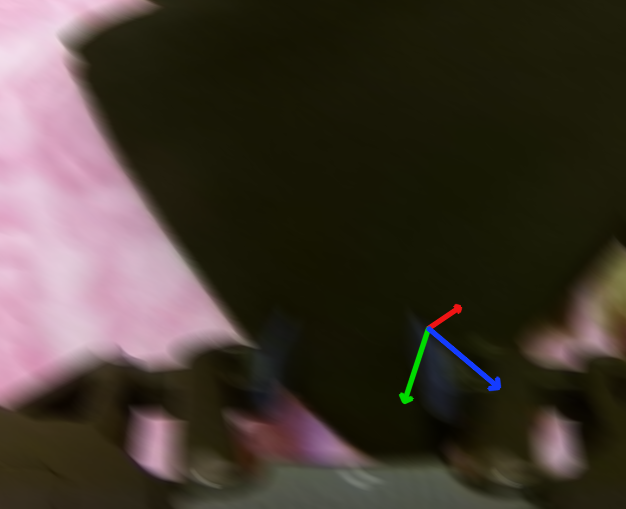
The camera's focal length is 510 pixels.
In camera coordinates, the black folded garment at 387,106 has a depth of 7.8 inches.
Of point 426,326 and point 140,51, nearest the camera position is point 426,326.
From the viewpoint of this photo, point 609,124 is 8.1 inches away.
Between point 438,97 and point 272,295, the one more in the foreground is point 272,295.
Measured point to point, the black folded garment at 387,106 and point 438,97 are 0.9 inches apart.
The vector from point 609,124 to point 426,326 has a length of 6.0 inches.
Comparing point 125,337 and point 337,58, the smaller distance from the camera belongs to point 125,337.
